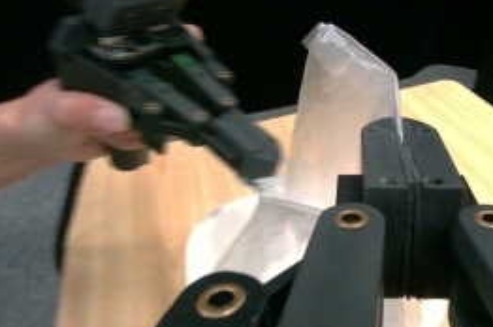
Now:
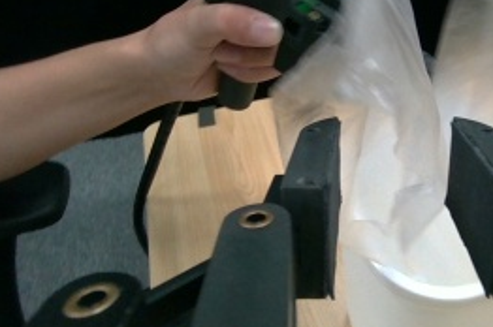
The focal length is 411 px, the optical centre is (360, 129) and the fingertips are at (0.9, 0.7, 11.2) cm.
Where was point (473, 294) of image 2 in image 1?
out of view
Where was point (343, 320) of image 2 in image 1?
out of view
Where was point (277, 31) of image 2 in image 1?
[123, 119]
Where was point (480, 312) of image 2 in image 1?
out of view
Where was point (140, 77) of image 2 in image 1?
[20, 145]
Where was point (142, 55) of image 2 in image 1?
[16, 127]
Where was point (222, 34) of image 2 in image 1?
[69, 123]
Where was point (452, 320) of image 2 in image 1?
out of view
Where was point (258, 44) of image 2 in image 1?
[105, 131]
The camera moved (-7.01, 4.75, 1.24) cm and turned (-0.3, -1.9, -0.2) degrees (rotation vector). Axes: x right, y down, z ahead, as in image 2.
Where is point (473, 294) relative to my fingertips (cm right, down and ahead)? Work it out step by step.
Match in image 1: out of view, so can't triangulate
Depth by eye ≈ 16.1 cm
Right of the camera = (x - centre x) · depth / focal length = (473 - 360) · 16.1 / 411 = 4.4 cm
Down from the camera = (y - centre y) · depth / focal length = (294 - 129) · 16.1 / 411 = 6.5 cm
Offset = (right, down, depth) - fingertips = (4.4, 6.5, 16.1) - (0.9, 0.7, 11.2) = (3.5, 5.8, 4.9) cm
If I closed now, would that point be between the fingertips? no
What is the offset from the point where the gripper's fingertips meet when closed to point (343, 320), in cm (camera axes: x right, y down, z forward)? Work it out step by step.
Match in image 1: out of view, so can't triangulate
Depth by eye ≈ 31.0 cm
Right of the camera ≈ -1.3 cm
Down from the camera ≈ 14.6 cm
Offset = (right, down, depth) - fingertips = (-1.3, 14.6, 31.0) - (0.9, 0.7, 11.2) = (-2.2, 13.9, 19.8) cm
If I closed now, would that point be between the fingertips? no
